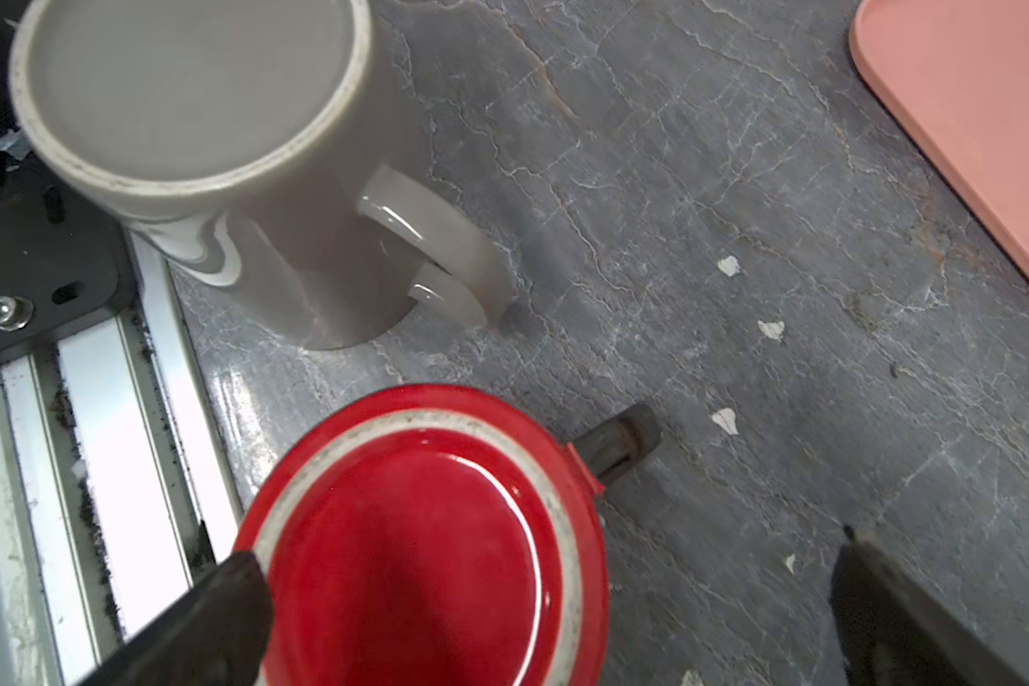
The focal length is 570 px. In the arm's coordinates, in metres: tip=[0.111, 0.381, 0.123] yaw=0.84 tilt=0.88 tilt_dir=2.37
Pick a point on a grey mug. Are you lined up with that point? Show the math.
Grey mug: pixel (207, 63)
Going straight down, the gripper lands at: (534, 571)
Offset right in the picture ≈ -0.073 m
Offset up in the picture ≈ 0.097 m
Picture right, in the arm's axes = (cos(yaw), sin(yaw)) = (cos(0.84), sin(0.84)) = (0.667, 0.745)
Picture up, in the arm's axes = (-sin(yaw), cos(yaw)) = (-0.745, 0.667)
Move = offset right * picture right + offset up * picture up = -0.073 * (0.667, 0.745) + 0.097 * (-0.745, 0.667) = (-0.121, 0.010) m
Target = tip + move = (0.111, 0.381) + (-0.121, 0.010) = (-0.010, 0.391) m
Length of the move = sqrt((-0.121)^2 + 0.010^2) = 0.121 m
Lined up (within 0.02 m)? 0.121 >= 0.02, so no
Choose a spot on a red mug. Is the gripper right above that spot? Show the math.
Red mug: pixel (417, 587)
Going straight down, the gripper lands at: (534, 571)
Offset right in the picture ≈ -0.024 m
Offset up in the picture ≈ -0.003 m
Picture right, in the arm's axes = (cos(yaw), sin(yaw)) = (cos(0.84), sin(0.84)) = (0.667, 0.745)
Picture up, in the arm's axes = (-sin(yaw), cos(yaw)) = (-0.745, 0.667)
Move = offset right * picture right + offset up * picture up = -0.024 * (0.667, 0.745) + (-0.003) * (-0.745, 0.667) = (-0.014, -0.020) m
Target = tip + move = (0.111, 0.381) + (-0.014, -0.020) = (0.097, 0.361) m
Length of the move = sqrt((-0.014)^2 + (-0.020)^2) = 0.024 m
Lined up (within 0.02 m)? 0.024 >= 0.02, so no
